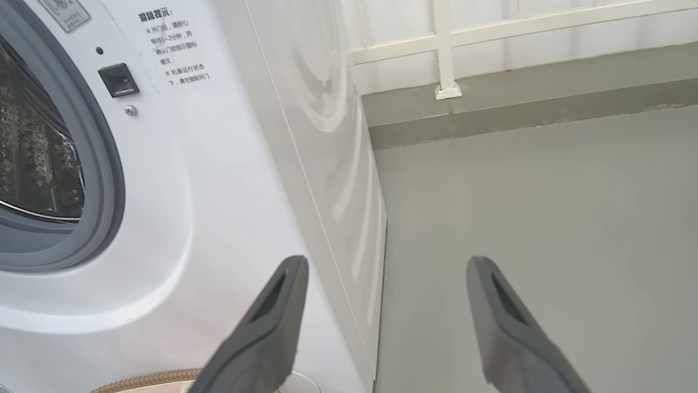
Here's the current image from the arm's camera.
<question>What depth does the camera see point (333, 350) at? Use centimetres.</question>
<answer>roughly 45.6 centimetres</answer>
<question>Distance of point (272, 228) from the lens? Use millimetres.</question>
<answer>roughly 361 millimetres</answer>
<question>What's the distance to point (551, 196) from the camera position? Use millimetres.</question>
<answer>roughly 798 millimetres</answer>
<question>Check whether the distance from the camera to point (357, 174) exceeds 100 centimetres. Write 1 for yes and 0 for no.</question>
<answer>0</answer>
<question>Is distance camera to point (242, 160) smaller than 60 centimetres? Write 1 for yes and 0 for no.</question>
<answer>1</answer>
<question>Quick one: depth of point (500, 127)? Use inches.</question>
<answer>roughly 41.8 inches</answer>
